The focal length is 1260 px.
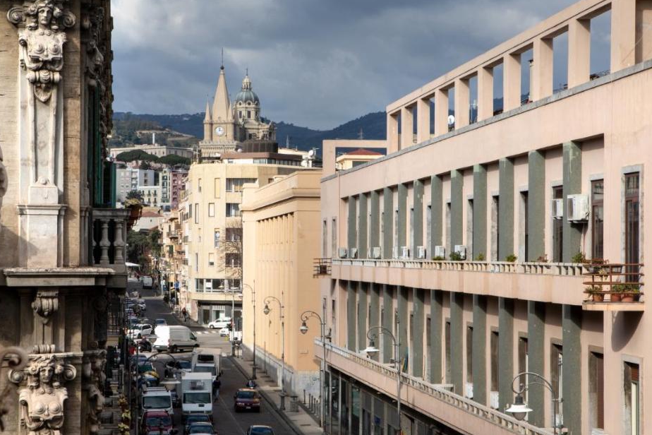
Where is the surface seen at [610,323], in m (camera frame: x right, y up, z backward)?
(6.22, -2.31, -27.67)

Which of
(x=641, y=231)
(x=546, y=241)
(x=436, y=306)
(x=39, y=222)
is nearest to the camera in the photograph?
(x=39, y=222)

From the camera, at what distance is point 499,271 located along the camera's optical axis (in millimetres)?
35176

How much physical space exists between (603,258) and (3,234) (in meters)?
13.7

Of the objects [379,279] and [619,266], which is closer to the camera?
[619,266]

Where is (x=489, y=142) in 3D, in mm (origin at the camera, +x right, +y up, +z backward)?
(4838, 2204, -37434)

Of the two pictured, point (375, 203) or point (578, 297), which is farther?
point (375, 203)

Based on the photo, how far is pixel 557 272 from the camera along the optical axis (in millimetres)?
30275

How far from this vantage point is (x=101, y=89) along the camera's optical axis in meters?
29.3

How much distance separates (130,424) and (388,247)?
44.0 feet

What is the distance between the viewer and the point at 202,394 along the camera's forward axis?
70.6 metres

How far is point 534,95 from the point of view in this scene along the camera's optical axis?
35.4 meters

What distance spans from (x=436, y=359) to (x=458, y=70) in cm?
1015

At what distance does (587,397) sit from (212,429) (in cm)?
3352

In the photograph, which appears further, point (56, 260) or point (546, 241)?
point (546, 241)

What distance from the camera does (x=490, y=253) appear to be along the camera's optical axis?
38221 mm

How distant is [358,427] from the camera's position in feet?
193

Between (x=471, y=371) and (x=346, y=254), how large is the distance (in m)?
20.3

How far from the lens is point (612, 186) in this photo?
27.9m

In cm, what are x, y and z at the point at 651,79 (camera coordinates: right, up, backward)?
(656, 278, -2557)

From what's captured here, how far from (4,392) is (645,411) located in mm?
21232

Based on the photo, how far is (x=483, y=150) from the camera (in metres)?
38.1

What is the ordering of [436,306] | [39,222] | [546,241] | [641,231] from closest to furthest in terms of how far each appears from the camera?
1. [39,222]
2. [641,231]
3. [546,241]
4. [436,306]
